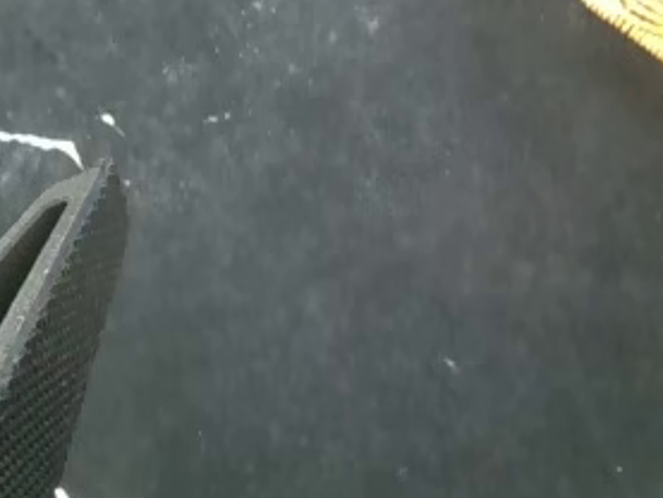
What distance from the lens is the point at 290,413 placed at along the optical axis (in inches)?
10.35

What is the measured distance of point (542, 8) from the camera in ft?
1.016

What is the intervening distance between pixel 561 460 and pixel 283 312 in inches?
4.13

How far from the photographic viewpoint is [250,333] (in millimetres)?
274

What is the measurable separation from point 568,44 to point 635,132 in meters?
0.046

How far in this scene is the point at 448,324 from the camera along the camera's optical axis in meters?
0.268

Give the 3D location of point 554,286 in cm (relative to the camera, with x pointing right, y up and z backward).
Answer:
(7.7, -1.3, -26.9)

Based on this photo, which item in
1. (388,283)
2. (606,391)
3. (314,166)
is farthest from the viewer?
(314,166)

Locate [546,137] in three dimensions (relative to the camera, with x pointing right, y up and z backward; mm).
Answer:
(81, 42, -289)

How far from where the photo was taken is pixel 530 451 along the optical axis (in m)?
0.250

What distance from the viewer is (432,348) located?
0.265 metres

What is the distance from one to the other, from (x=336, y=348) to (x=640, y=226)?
4.55 inches

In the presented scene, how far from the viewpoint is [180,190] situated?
11.75 inches

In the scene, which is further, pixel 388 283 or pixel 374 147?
pixel 374 147

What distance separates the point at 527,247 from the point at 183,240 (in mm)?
126

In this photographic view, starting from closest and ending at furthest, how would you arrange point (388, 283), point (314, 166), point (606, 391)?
point (606, 391) → point (388, 283) → point (314, 166)

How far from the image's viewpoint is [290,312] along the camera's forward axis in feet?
0.905

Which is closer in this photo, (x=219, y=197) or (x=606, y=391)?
(x=606, y=391)

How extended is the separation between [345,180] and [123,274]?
0.089 metres

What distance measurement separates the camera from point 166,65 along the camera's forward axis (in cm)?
32.0

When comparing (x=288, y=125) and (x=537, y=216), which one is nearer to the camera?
(x=537, y=216)

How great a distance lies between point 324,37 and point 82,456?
0.184 metres

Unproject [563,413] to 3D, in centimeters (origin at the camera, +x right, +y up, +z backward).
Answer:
(7.6, -5.3, -25.3)
